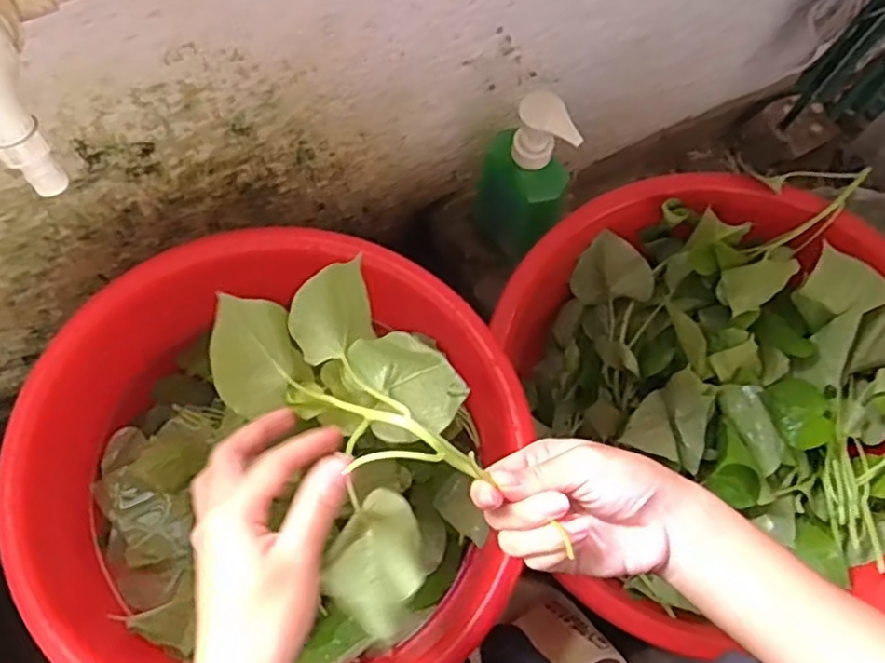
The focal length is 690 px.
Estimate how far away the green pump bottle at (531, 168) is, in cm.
64.8
